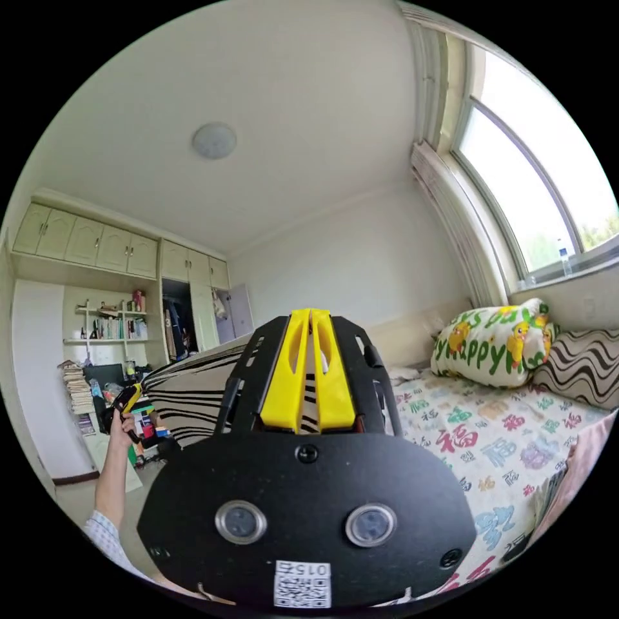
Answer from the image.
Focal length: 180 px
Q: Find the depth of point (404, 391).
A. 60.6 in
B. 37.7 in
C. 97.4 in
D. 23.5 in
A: A
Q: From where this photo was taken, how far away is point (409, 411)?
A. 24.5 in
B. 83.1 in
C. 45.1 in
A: C
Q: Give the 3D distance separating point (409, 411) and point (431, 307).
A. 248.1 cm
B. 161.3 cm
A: B
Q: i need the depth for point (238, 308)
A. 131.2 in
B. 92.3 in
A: A
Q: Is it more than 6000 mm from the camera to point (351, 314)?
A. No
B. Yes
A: A
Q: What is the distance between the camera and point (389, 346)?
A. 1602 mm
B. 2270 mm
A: B
